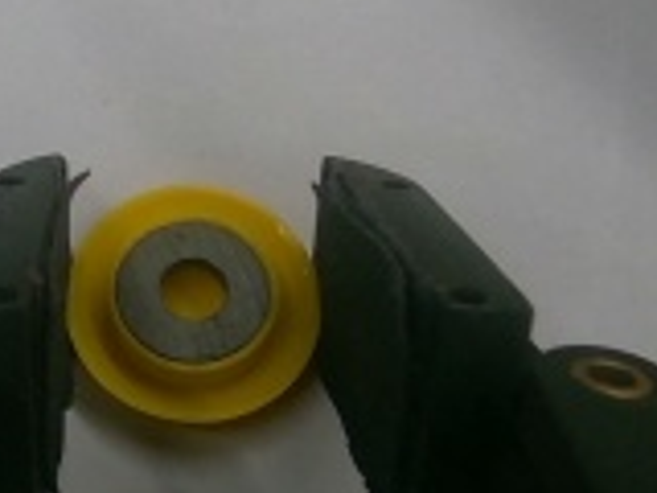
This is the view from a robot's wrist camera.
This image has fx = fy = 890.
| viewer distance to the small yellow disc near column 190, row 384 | 9.5 cm |
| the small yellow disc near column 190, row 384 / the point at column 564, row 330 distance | 4.7 cm |
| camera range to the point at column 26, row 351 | 7.1 cm |
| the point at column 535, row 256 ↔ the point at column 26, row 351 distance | 7.1 cm |
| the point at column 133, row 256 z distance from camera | 8.9 cm |
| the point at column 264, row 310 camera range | 9.1 cm |
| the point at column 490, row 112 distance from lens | 12.9 cm |
